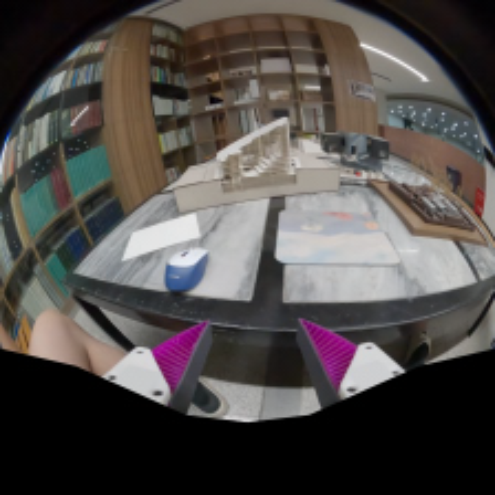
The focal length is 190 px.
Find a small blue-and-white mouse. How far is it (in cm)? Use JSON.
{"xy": [188, 266], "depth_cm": 31.2}
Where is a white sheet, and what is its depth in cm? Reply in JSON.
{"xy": [164, 237], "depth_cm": 46.3}
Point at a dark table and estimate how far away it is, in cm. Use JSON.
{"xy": [332, 283], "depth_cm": 28.4}
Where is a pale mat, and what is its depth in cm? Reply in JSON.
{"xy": [336, 230], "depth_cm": 40.5}
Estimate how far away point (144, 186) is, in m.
1.670
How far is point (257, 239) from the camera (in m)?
0.408
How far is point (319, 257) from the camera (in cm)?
33.8
